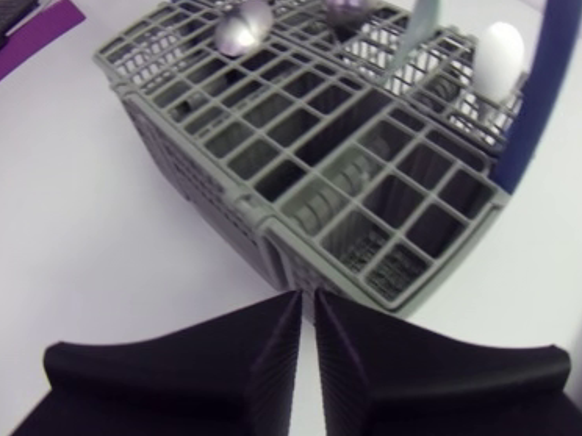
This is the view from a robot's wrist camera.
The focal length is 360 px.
real distance point 86,286 to point 169,303: 74 mm
depth at point 38,83: 388 mm
farther one between point 235,25 and point 169,303: point 169,303
